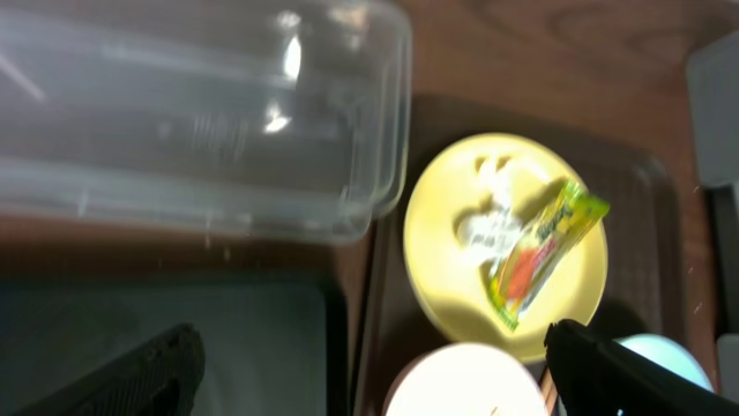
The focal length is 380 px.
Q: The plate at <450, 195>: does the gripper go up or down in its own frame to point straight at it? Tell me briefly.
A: You'd move down.
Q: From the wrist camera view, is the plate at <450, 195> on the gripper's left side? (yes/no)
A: No
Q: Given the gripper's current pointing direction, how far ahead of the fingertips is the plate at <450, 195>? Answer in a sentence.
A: The fingertips would draw even with the plate at <450, 195> after a forward move of 0.223 m.
